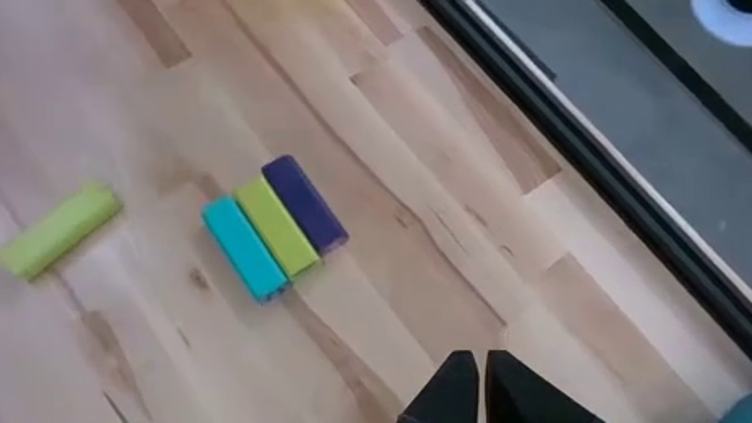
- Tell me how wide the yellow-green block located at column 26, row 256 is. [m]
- 0.027 meters
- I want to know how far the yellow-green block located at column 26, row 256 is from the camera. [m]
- 0.334 meters
